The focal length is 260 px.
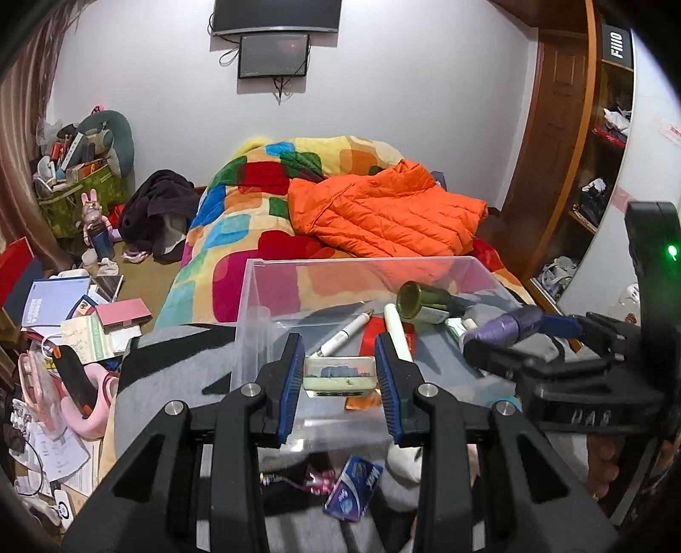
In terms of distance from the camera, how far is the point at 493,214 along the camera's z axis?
2.272 meters

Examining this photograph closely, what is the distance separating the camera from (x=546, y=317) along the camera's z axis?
6.57 inches

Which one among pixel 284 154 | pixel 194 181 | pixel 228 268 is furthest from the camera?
pixel 194 181

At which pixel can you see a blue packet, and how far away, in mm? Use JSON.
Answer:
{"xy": [353, 488], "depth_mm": 134}

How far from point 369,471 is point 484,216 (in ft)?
2.047

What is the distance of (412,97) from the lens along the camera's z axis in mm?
1446

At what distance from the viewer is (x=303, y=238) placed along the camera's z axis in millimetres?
556

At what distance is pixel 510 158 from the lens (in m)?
1.903

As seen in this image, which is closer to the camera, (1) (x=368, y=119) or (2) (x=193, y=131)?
(2) (x=193, y=131)

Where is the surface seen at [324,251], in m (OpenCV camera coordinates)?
(-0.034, -0.049, 0.531)

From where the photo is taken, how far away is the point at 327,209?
581 mm

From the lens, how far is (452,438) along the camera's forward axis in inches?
2.11

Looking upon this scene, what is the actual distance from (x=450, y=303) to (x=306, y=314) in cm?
16.1

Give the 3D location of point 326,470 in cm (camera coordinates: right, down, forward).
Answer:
(-1.0, 14.2, 15.1)

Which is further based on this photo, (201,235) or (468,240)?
(201,235)

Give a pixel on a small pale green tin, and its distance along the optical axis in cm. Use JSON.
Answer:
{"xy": [340, 373], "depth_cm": 10.9}

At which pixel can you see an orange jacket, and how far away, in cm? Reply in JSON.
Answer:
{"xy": [383, 212], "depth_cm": 56.8}

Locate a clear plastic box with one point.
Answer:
[362, 260]

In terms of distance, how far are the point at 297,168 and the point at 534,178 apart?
208.0 cm

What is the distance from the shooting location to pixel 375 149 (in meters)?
0.862

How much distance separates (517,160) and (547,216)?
0.634 meters
